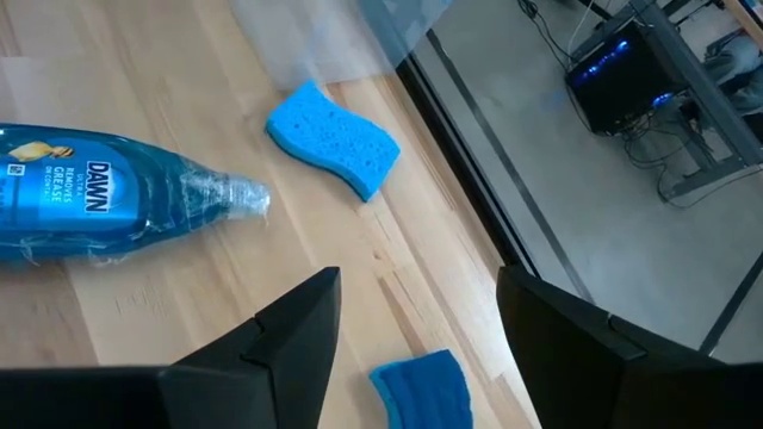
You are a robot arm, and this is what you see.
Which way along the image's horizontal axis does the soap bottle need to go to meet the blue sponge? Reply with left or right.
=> right
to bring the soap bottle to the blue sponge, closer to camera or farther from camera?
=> farther
